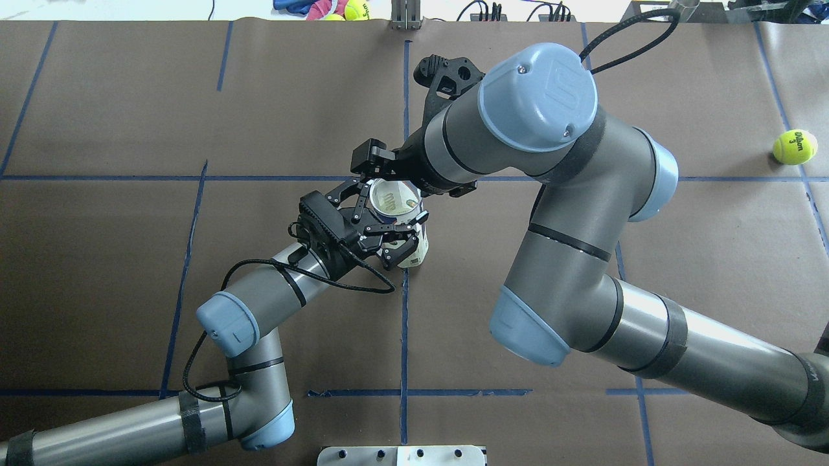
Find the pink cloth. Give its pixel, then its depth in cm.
(319, 10), 116.1 cm
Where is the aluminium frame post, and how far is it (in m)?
(405, 14), 0.992 m
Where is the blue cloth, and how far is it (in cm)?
(303, 7), 117.0 cm
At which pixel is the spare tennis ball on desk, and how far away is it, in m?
(355, 10), 1.114 m
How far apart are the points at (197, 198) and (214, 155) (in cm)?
9.7
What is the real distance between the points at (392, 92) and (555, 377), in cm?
64.8
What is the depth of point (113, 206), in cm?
86.8
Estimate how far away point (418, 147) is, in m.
0.451
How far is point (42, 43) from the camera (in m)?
1.006
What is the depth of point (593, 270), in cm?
37.8
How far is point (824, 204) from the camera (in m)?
0.891
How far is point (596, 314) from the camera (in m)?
0.381
